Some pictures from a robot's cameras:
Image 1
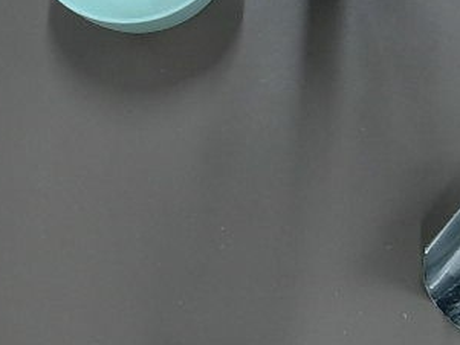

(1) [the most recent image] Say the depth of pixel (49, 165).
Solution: It's roughly 0.480 metres from the lens.
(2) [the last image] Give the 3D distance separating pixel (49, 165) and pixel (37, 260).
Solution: Best guess: 0.064 metres.
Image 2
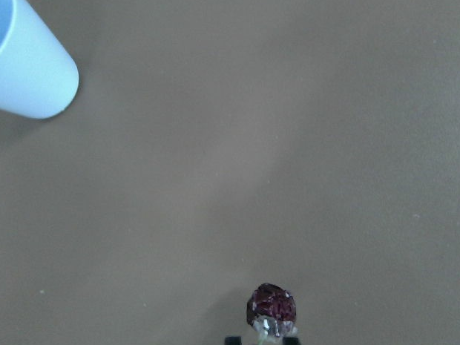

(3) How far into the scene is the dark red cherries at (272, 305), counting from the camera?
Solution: 0.184 metres.
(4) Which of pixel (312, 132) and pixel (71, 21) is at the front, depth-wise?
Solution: It's pixel (312, 132).
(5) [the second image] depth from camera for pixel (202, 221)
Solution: I'd estimate 0.235 metres.
